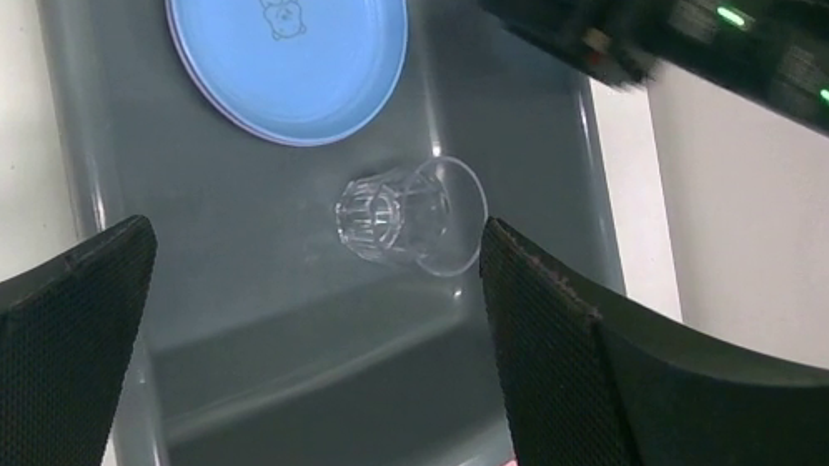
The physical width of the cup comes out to 8 cm.
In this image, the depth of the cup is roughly 56 cm.
